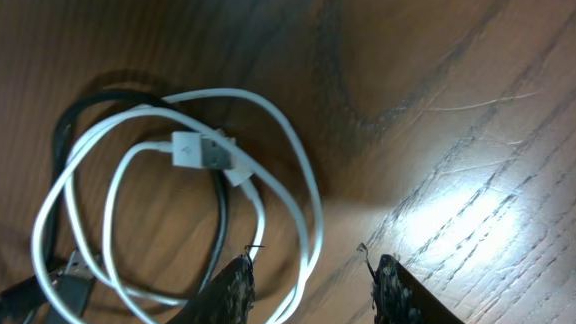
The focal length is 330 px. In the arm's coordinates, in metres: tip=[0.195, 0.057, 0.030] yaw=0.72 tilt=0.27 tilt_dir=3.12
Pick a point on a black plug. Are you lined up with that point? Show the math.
Black plug: pixel (74, 285)
Where the gripper would land: (329, 232)
Gap right in the image ≈ -0.129 m
Gap up in the image ≈ -0.038 m
Image right, in the arm's axes = (cos(yaw), sin(yaw)) = (cos(0.72), sin(0.72)) = (0.752, 0.659)
Image up, in the arm's axes = (-sin(yaw), cos(yaw)) = (-0.659, 0.752)
Move = gap right · image right + gap up · image up = -0.129 · (0.752, 0.659) + (-0.038) · (-0.659, 0.752) = (-0.072, -0.114) m
Goal = tip + move = (0.195, 0.057) + (-0.072, -0.114) = (0.123, -0.057) m
Length of the move = √((-0.072)² + (-0.114)²) = 0.135 m
Lined up (within 0.02 m)? 0.135 ≥ 0.02, so no
